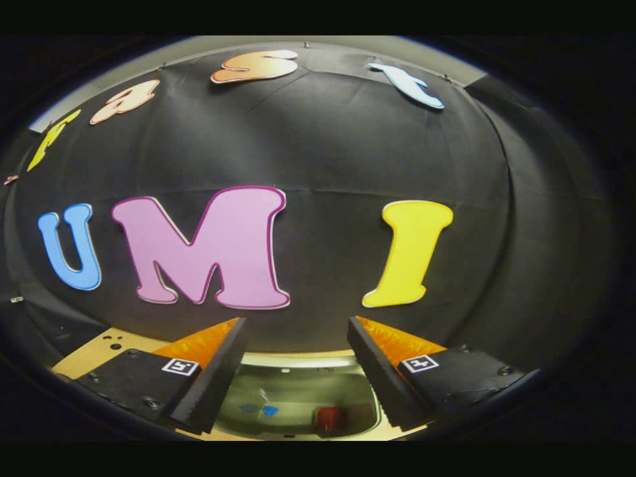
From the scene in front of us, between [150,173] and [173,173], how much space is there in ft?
0.182

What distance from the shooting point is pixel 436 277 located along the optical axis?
0.415m

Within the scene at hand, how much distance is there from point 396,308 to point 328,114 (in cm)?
47.7

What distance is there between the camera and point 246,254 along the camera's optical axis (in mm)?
315

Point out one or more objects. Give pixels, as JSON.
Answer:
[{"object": "open bin", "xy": [294, 404]}]

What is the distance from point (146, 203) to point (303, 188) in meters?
0.279

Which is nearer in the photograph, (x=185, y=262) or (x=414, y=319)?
(x=185, y=262)

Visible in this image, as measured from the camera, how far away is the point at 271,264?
0.330m

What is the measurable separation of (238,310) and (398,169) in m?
0.427

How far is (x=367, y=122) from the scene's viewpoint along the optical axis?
278 millimetres

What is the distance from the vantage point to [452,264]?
411 millimetres

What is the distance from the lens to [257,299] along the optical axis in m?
0.349

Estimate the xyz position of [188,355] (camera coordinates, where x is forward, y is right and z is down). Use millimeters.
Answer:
(69, -66, 68)

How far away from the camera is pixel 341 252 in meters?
0.347

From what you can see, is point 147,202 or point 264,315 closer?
point 147,202

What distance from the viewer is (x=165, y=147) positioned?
0.221m

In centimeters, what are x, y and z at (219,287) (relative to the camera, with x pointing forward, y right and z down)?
(32.7, -18.0, 10.1)

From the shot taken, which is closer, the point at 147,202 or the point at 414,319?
the point at 147,202
